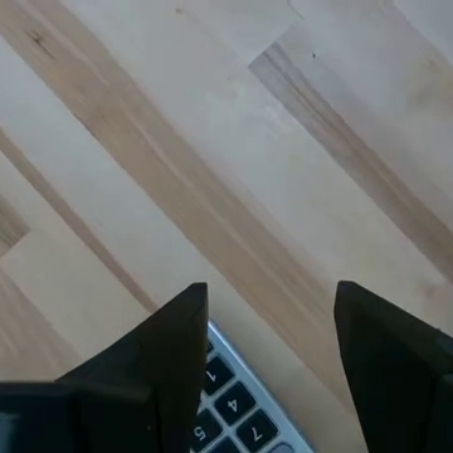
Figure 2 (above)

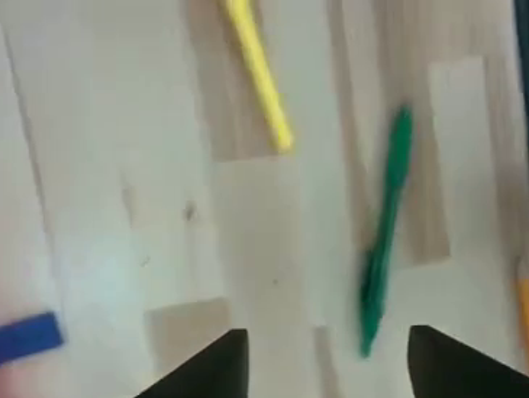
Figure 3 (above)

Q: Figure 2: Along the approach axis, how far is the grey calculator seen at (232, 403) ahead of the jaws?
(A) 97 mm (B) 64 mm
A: (B) 64 mm
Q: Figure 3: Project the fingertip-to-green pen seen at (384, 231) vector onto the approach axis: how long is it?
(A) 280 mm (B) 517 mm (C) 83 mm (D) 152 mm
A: (D) 152 mm
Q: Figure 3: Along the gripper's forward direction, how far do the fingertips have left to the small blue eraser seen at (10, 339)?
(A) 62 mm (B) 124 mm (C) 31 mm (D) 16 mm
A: (B) 124 mm
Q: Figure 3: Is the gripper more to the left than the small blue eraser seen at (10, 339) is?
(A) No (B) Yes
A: (A) No
